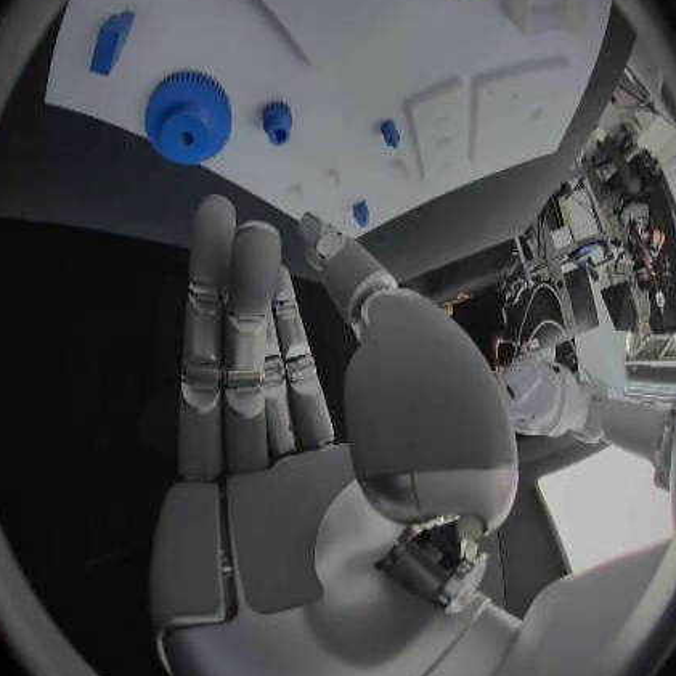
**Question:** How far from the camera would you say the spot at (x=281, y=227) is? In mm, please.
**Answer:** Approx. 272 mm.

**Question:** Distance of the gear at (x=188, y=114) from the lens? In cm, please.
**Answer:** Approx. 8.2 cm.

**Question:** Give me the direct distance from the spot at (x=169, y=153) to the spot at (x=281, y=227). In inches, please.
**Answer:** Approx. 7.1 in.

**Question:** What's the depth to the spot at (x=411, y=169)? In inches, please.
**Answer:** Approx. 8.4 in.

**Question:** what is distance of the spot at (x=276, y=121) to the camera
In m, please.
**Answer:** Approx. 0.113 m.

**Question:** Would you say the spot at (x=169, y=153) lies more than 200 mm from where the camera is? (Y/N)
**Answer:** N.

